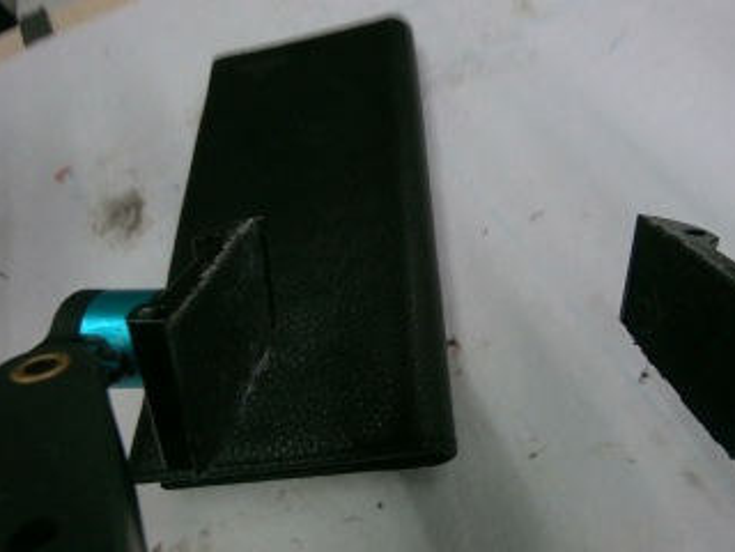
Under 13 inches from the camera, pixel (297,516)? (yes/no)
yes
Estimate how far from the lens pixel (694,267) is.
Pixel (694,267) appears at a camera distance of 3.2 inches.
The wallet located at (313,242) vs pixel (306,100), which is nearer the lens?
Weighing the wallet located at (313,242) against pixel (306,100) for camera distance, the nearer is the wallet located at (313,242).
